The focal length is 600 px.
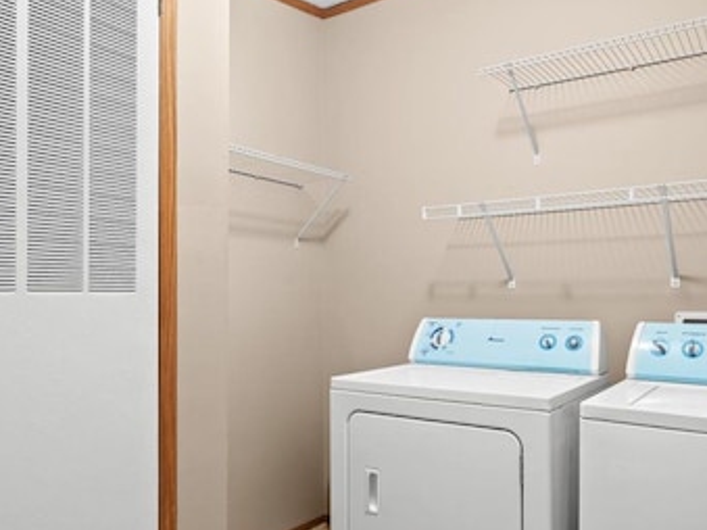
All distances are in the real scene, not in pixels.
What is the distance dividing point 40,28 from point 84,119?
0.53 ft

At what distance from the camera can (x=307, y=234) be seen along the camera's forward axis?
10.1 feet

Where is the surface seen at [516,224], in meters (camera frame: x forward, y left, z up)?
(2.53, -0.69, 0.17)

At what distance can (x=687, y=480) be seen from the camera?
132cm

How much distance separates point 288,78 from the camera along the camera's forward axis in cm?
301

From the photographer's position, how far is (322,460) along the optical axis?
3093 mm

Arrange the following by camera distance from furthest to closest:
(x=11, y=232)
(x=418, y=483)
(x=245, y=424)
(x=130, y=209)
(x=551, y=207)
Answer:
(x=245, y=424) → (x=551, y=207) → (x=418, y=483) → (x=130, y=209) → (x=11, y=232)

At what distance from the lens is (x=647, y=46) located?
2213 millimetres

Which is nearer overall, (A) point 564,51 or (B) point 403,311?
(A) point 564,51

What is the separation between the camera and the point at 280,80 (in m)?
2.96

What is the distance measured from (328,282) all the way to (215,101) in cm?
180

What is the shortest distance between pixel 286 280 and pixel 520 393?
1.51m

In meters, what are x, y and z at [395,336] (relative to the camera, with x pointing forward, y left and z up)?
(2.88, -0.20, -0.35)

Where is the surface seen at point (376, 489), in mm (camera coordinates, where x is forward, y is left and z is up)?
(1901, -76, -729)

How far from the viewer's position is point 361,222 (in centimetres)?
302

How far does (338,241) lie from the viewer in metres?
3.10

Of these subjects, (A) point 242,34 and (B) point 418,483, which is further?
(A) point 242,34

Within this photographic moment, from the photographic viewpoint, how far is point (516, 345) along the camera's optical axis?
86.5 inches

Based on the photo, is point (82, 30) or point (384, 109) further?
point (384, 109)

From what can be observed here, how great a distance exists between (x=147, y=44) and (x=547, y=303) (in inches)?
70.7

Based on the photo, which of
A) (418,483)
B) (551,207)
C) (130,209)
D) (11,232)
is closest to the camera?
(11,232)

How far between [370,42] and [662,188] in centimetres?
164

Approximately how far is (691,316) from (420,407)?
100 cm
